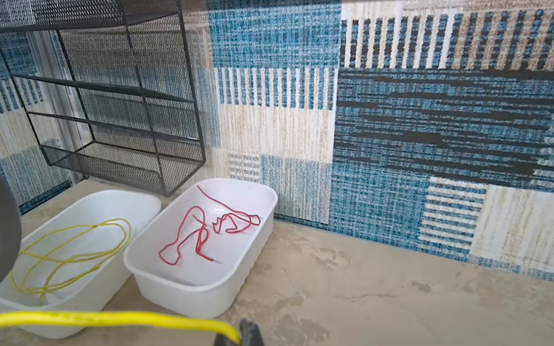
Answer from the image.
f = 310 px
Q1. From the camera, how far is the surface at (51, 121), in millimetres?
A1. 692 mm

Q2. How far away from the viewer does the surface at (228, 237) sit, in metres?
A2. 0.514 m

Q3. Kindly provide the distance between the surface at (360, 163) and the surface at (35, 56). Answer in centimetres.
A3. 72.2 cm

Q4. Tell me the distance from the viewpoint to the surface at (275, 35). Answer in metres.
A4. 0.488 m

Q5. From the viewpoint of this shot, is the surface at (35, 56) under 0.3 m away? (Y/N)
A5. N

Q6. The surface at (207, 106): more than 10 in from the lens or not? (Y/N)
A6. Y

